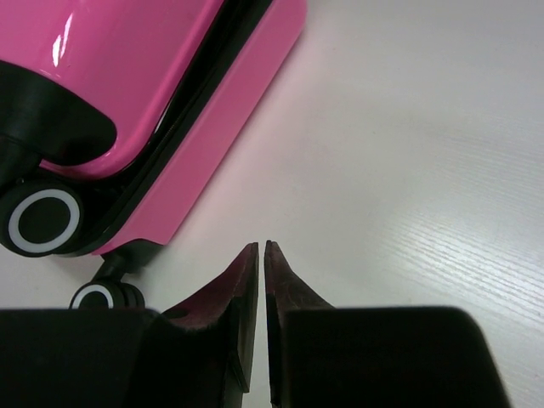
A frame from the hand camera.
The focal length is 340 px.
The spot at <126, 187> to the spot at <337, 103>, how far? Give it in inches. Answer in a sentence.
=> The distance separating the spot at <126, 187> and the spot at <337, 103> is roughly 9.6 in.
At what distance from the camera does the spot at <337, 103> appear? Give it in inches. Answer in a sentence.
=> Seen from the camera, the spot at <337, 103> lies at a depth of 15.0 in.
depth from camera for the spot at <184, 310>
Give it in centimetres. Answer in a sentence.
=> The spot at <184, 310> lies at roughly 7.8 cm from the camera.
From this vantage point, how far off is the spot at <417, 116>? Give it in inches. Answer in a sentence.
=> In this image, the depth of the spot at <417, 116> is roughly 13.8 in.
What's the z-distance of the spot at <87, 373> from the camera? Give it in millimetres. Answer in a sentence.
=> The spot at <87, 373> is at a depth of 30 mm.
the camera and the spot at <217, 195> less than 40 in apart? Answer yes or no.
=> yes
